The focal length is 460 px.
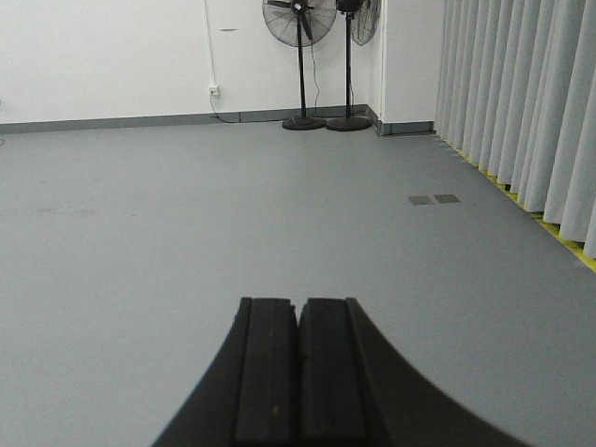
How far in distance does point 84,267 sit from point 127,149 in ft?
6.114

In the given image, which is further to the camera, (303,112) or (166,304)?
(303,112)

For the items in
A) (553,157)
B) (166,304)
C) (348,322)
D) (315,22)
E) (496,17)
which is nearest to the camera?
(348,322)

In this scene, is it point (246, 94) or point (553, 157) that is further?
point (246, 94)

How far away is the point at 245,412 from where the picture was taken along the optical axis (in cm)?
9.3

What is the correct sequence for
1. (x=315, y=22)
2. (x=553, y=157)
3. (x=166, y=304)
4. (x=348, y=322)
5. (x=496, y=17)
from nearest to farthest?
(x=348, y=322) → (x=166, y=304) → (x=553, y=157) → (x=496, y=17) → (x=315, y=22)

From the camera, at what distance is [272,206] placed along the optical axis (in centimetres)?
249.8

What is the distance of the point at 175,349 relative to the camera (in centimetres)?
150.8

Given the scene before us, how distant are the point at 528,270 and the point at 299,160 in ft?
5.718

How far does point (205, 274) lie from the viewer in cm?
190.4

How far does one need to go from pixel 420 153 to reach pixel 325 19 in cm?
155.2

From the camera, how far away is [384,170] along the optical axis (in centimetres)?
288.5

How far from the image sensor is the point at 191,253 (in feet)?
6.824

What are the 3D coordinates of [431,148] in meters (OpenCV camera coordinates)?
(0.927, -0.521, 3.229)

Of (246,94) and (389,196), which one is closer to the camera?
(389,196)

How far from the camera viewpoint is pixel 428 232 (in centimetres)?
212.4

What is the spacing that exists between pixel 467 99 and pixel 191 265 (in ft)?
6.496

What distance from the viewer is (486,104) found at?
261.1cm

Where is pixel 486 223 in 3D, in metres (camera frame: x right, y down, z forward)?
(0.877, -0.003, 2.175)

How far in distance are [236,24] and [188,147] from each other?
47.44 inches

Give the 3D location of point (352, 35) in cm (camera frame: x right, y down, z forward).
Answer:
(44.9, -155.7, 380.6)

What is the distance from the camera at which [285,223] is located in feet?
7.510

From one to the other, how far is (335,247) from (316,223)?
254mm
